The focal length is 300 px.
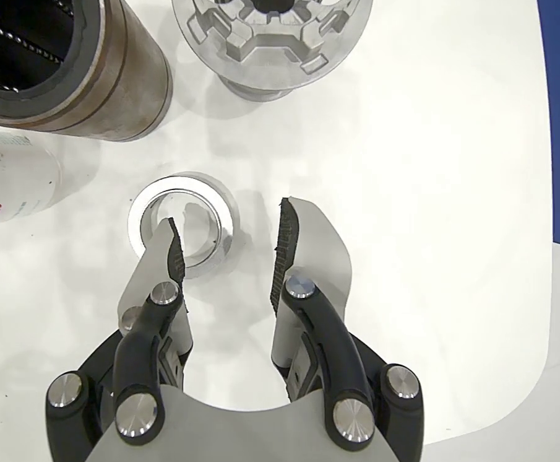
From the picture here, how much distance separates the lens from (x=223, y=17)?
77 millimetres

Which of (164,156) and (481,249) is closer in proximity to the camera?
(164,156)

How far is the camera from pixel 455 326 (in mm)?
176

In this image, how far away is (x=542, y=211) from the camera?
16.5 cm

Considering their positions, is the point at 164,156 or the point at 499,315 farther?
the point at 499,315

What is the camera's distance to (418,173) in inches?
6.03

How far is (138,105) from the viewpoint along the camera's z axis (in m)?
0.101

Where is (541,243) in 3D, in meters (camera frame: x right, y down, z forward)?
(0.149, 0.007, 0.170)

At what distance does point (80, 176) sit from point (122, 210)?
2.6cm

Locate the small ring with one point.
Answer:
[184, 182]

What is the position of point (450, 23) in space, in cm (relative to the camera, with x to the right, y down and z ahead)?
(8.3, -10.1, 13.8)

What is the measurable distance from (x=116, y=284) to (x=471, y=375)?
0.704ft

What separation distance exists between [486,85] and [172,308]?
0.579 ft

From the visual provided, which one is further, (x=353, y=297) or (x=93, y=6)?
(x=353, y=297)

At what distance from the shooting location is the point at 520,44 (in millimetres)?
143

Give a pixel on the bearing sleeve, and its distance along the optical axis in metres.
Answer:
(45, 20), 0.084 metres

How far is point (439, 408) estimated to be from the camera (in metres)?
0.189

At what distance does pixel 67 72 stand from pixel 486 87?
179 millimetres

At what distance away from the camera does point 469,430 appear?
195 millimetres
